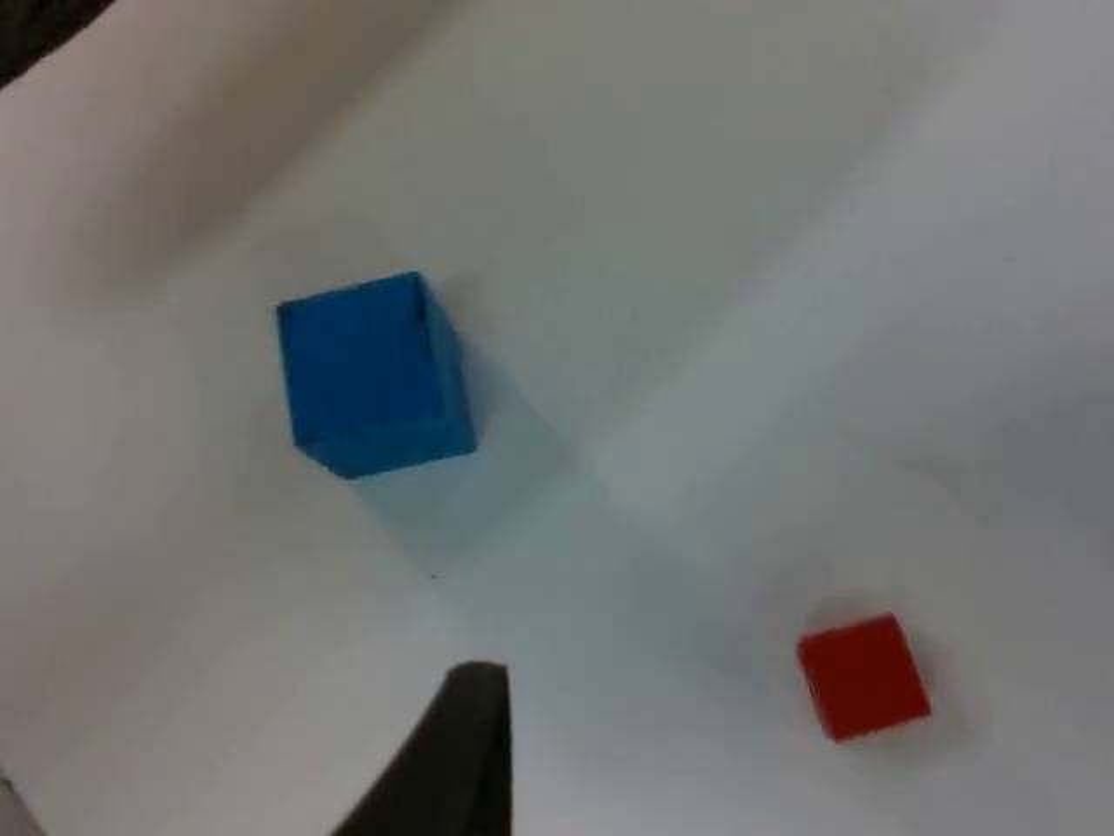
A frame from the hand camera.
Judging by the image, how wide do you think the red block at pixel 862,674 is? In cm, please. Return JSON.
=> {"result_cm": 3.2}
Roughly how far is the big blue block at pixel 371,373 from the red block at pixel 862,674 in the actual scene? In cm, please. Return JSON.
=> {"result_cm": 17.0}
Camera-to-big blue block at pixel 371,373 range? In cm, please. Return JSON.
=> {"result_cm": 32.1}
